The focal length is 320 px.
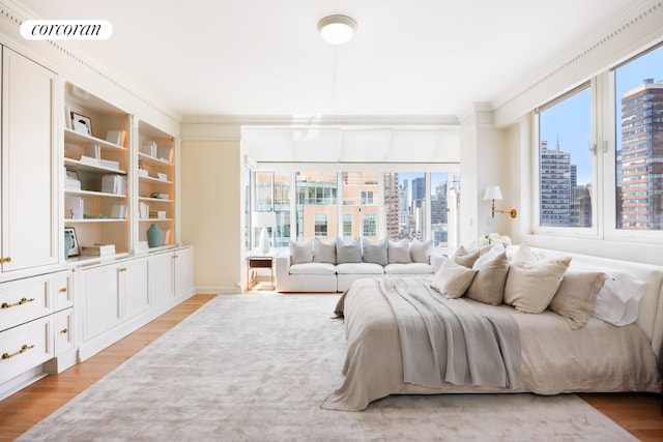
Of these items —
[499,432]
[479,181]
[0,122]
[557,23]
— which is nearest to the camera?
[499,432]

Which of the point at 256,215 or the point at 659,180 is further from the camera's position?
the point at 256,215

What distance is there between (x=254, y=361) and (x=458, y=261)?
2089mm

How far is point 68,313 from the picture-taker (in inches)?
104

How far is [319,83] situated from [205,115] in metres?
2.20

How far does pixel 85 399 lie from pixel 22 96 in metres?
2.19

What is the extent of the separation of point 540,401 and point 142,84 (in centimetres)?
485

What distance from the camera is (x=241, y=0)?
7.75 ft

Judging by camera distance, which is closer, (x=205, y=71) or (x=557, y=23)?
(x=557, y=23)

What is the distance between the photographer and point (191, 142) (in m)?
5.11

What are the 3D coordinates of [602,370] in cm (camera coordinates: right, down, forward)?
(177, 98, 212)

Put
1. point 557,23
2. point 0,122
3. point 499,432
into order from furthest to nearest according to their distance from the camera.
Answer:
1. point 557,23
2. point 0,122
3. point 499,432

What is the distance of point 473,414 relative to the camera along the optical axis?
1968mm

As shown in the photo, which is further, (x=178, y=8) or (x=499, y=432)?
(x=178, y=8)

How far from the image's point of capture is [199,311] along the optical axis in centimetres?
417

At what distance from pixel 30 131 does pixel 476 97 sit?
15.4ft

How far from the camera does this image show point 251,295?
16.4 feet

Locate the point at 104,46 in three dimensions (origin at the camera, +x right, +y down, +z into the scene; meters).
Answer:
(-2.07, -1.60, 2.96)

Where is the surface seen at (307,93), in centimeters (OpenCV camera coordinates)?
(-31, -161, 411)

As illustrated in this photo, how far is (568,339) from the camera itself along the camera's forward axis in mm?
2160

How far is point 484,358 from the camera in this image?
2100 millimetres

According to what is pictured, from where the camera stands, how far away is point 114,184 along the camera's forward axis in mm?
3568

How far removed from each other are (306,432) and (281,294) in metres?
3.40
